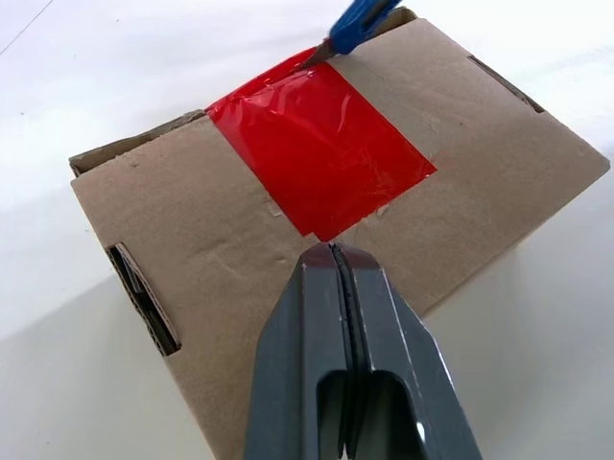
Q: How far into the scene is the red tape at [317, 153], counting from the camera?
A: roughly 12.3 cm
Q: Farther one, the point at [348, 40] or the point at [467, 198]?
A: the point at [348, 40]
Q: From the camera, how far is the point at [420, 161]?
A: roughly 12.2 cm
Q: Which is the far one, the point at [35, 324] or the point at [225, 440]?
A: the point at [35, 324]
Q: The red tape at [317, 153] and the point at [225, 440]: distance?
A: roughly 8.5 cm
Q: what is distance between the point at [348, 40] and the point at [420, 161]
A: roughly 5.6 cm
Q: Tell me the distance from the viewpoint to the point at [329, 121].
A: roughly 13.0 cm
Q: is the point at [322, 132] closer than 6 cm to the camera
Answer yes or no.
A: no
